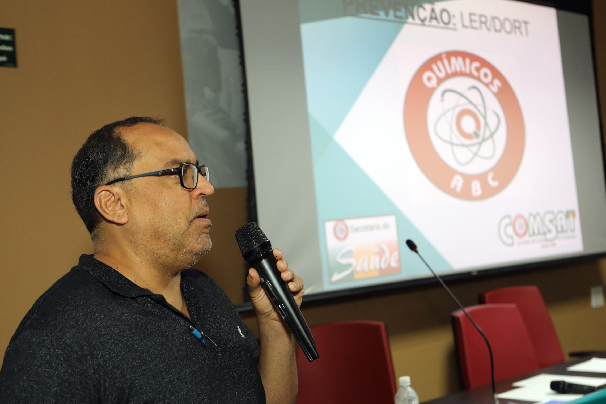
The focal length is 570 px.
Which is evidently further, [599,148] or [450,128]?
[599,148]

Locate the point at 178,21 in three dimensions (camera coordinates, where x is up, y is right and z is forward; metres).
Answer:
(0.90, -0.62, 2.86)

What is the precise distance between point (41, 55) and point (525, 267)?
9.73 feet

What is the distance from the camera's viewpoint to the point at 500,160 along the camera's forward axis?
142 inches

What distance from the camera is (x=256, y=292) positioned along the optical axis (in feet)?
4.82

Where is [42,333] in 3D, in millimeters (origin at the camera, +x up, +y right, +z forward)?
(-244, -481, 1053)

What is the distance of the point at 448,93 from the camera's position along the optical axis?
3461 millimetres

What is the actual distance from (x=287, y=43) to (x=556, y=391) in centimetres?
195

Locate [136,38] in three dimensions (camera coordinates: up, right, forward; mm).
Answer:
(792, -802, 2759)

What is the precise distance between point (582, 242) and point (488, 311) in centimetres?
145

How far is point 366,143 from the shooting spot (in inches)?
121

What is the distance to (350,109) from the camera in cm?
302

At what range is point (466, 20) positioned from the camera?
11.7ft

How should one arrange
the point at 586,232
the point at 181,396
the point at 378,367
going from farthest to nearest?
1. the point at 586,232
2. the point at 378,367
3. the point at 181,396

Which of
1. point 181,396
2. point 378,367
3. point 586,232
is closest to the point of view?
point 181,396

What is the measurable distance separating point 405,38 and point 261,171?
1288 millimetres

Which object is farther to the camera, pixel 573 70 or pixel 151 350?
pixel 573 70

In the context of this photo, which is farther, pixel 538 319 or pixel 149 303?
pixel 538 319

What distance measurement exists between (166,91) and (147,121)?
1.47m

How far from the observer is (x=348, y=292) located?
289cm

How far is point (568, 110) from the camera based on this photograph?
402cm

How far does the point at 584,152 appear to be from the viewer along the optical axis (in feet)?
13.3

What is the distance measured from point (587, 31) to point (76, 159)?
160 inches
